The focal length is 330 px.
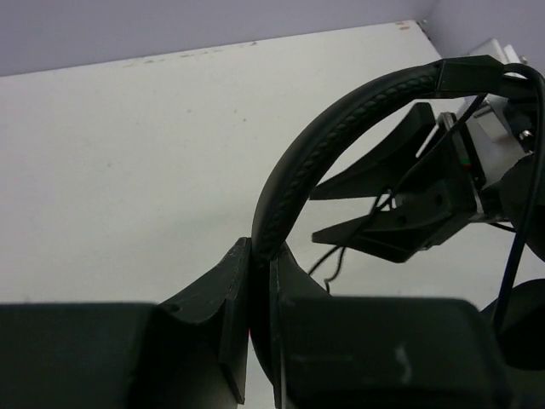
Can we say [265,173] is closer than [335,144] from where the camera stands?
No

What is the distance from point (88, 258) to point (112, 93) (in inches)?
12.84

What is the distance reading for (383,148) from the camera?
26.2cm

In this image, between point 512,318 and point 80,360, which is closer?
point 80,360

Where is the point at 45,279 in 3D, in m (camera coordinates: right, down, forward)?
(-0.336, 0.104, 0.482)

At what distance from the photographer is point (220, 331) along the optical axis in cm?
6.5

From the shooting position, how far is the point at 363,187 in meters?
0.28

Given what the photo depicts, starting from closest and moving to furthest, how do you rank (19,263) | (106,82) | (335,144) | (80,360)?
(80,360)
(335,144)
(19,263)
(106,82)

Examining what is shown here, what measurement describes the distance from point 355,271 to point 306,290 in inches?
19.42

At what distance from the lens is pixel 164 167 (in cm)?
58.6

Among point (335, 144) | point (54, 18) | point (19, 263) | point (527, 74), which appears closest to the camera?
point (335, 144)

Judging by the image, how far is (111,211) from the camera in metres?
0.54

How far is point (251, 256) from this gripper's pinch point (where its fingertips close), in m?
0.03

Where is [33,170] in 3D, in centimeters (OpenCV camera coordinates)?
(-40.1, -6.3, 54.7)

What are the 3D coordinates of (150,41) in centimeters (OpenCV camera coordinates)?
(-25.0, -33.7, 66.3)

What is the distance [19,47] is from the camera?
58.6cm

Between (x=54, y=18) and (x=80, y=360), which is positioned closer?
(x=80, y=360)

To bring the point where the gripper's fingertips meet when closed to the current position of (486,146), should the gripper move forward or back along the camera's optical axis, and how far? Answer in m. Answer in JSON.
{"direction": "forward", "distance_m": 0.053}

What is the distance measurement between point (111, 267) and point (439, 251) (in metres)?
0.55

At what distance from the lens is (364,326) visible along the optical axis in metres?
0.03

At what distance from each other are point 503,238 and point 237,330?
0.70 metres

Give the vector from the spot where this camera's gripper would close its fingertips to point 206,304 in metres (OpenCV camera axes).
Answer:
(-0.010, 0.006, -0.072)

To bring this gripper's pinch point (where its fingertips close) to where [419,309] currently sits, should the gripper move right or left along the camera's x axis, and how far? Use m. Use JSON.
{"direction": "right", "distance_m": 0.021}

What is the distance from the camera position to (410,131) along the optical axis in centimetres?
24.3

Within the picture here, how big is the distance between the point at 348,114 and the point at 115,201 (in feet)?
1.71

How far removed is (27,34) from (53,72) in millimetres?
73

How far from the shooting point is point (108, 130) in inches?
23.61
